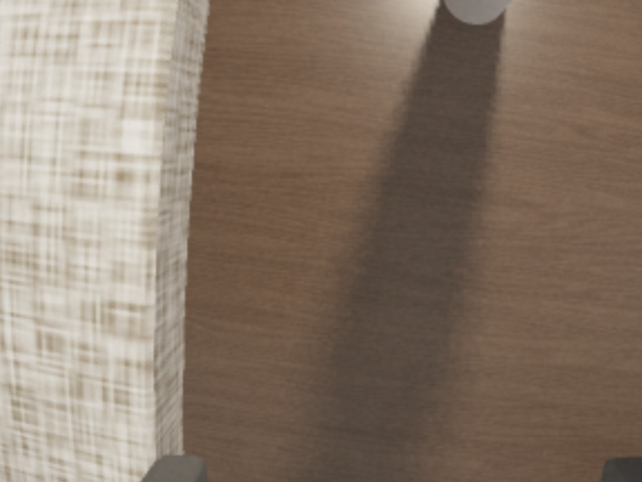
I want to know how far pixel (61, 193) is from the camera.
15.0 centimetres

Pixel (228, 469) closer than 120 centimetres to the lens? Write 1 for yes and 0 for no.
1

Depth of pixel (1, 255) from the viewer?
15.5 centimetres

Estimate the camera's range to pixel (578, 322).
83.0 centimetres

